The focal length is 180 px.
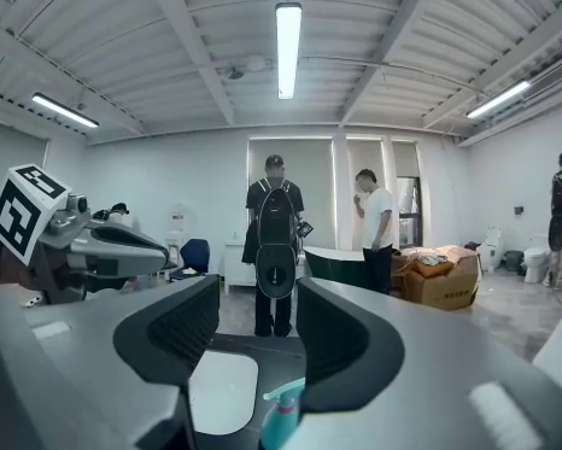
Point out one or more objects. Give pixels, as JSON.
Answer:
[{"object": "teal plastic spray bottle", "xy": [281, 419]}]

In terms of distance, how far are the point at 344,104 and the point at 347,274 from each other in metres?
2.521

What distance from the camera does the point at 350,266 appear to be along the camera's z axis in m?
2.366

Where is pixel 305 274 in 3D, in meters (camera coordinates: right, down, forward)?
(0.387, 0.777, 2.871)

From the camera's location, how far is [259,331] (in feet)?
5.093

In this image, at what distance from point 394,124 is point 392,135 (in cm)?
29.4

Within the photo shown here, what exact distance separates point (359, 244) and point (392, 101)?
2381 mm

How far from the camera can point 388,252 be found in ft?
6.091

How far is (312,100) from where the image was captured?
2.323 metres

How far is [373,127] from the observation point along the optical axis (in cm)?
291.4

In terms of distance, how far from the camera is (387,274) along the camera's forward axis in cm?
188.0

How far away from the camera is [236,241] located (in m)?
2.523

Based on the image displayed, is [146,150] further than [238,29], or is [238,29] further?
[146,150]

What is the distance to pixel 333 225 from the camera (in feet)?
10.224

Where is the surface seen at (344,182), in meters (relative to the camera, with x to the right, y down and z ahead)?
(1.080, -0.686, 2.953)

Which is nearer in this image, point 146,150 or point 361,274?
point 361,274

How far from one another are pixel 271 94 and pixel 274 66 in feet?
2.117

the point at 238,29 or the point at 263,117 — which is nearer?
the point at 238,29
